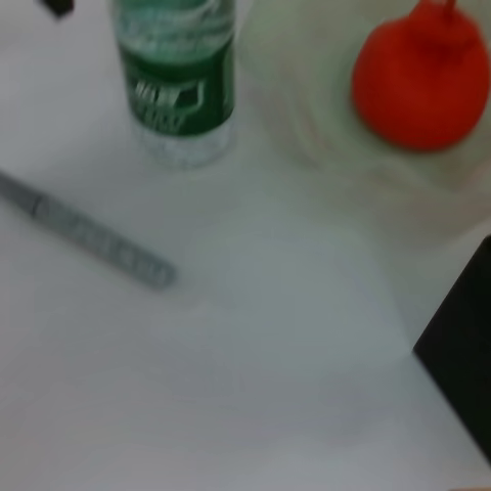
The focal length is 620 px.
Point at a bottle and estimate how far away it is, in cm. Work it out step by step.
Position in the image: (176, 43)
Edge pixels: (126, 83), (233, 83)
Size in pixels = 233 - 126 = 107 px
Actual size ~ 5.4 cm
Distance from the camera = focal length * actual size / size in pixels = 620 * 5.4 / 107 = 31.3 cm
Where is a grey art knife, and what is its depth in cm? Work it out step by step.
Position in the image: (69, 224)
Edge pixels: (76, 244), (91, 218)
Size in pixels = sqrt((91 - 76)**2 + (244 - 218)**2) = 30 px
Actual size ~ 1.5 cm
Distance from the camera = focal length * actual size / size in pixels = 620 * 1.5 / 30 = 31.0 cm
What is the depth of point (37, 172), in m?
0.353
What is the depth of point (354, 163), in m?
0.384
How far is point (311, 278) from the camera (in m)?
0.342
